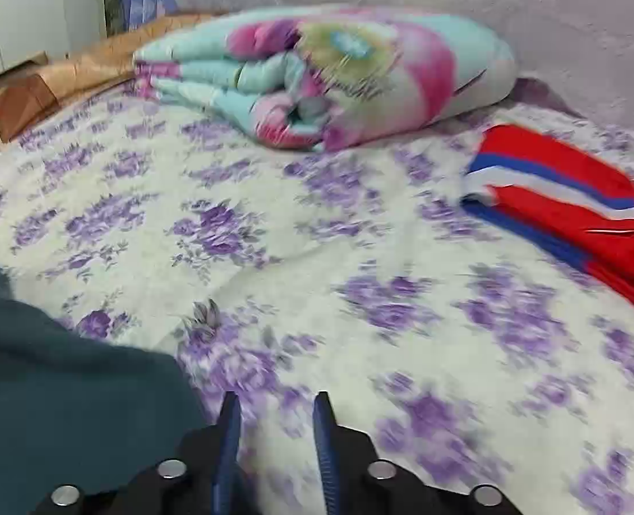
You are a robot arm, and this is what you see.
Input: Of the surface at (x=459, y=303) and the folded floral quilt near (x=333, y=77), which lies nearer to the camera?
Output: the surface at (x=459, y=303)
